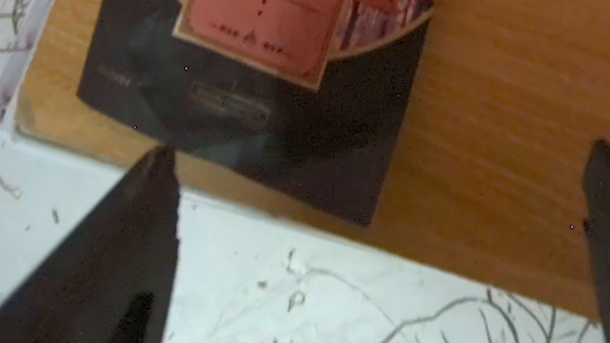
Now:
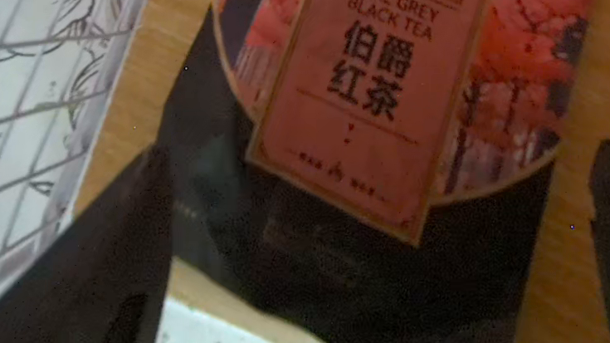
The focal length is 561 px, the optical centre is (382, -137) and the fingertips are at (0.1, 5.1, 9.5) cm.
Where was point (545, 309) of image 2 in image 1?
[418, 140]
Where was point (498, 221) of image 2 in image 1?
[382, 69]
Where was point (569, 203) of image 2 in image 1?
[441, 58]
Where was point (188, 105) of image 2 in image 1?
out of view
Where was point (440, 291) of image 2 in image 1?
[333, 125]
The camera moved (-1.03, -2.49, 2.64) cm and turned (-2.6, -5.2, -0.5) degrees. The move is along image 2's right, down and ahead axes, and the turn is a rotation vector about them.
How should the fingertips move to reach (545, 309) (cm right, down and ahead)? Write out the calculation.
Same point in image 1: (418, 140)
Lens distortion: small
With the camera's turn undone = (418, 140) rotated by (2.6, 5.2, 0.5) degrees = (466, 112)
Shift in y = 112 − 309 = -197 px
Pixels from centre = 112 − (-137) = 249 px
Depth = (focal length × move down − pixels from centre × move ahead) / shift = (561 × (-2.49) − 249 × 2.64) / (-197) = (-1396.89 − 657.36) / (-197) = -2054.25 / (-197) = 10.4 cm
Right of the camera ≈ 3.1 cm
Down from the camera ≈ 7.7 cm
From the fingertips = (right, down, depth) − fingertips = (3.1, 7.7, 10.4) − (0.1, 5.1, 9.5) = (3.0, 2.6, 0.9) cm
Between the fingers? no
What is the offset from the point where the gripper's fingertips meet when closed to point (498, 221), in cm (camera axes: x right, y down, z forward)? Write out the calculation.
Same point in image 1: (382, 69)
Lens distortion: small
With the camera's turn undone = (382, 69) rotated by (2.6, 5.2, 0.5) degrees = (431, 42)
Shift in y = 42 − 221 = -179 px
Pixels from centre = 42 − (-137) = 179 px
Depth = (focal length × move down − pixels from centre × move ahead) / shift = (561 × (-2.49) − 179 × 2.64) / (-179) = (-1396.89 − 472.56) / (-179) = -1869.45 / (-179) = 10.4 cm
Right of the camera ≈ 2.2 cm
Down from the camera ≈ 6.2 cm
From the fingertips = (right, down, depth) − fingertips = (2.2, 6.2, 10.4) − (0.1, 5.1, 9.5) = (2.1, 1.1, 0.9) cm
Between the fingers? maybe
